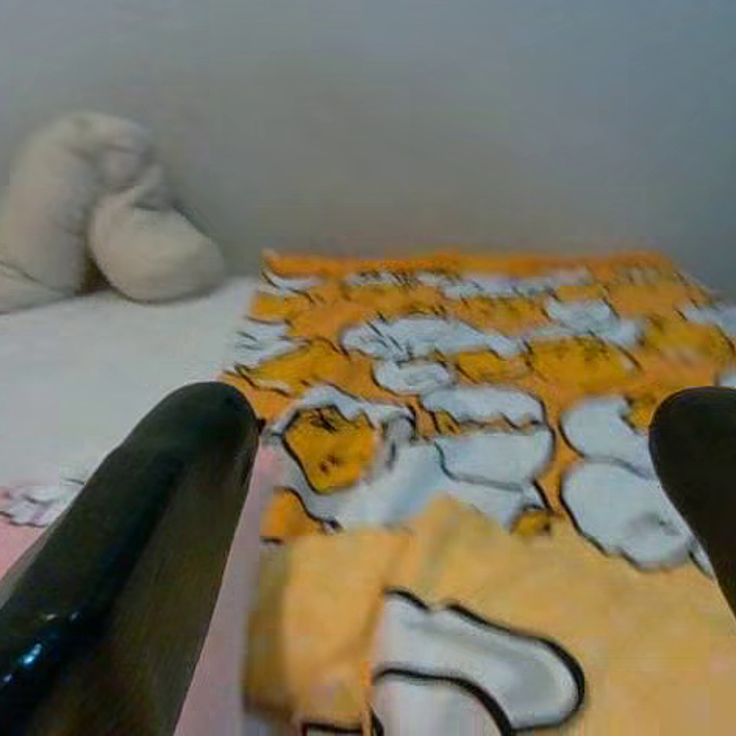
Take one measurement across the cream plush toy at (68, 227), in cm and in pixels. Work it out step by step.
Actual size ≈ 28.0 cm
Opposite edges: (60, 119), (74, 295)
Size in pixels = √((74 − 60)² + (295 − 119)²) = 177 px
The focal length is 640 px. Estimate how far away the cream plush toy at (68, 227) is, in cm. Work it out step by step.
Depth = focal length × actual size ÷ size in pixels = 640 × 28.0 ÷ 177 = 101.2 cm
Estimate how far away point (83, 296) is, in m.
1.071
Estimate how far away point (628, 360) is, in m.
0.758
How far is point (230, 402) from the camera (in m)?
0.097
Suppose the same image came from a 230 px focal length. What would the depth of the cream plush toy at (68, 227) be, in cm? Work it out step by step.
Depth = focal length × actual size ÷ size in pixels = 230 × 28.0 ÷ 177 = 36.4 cm
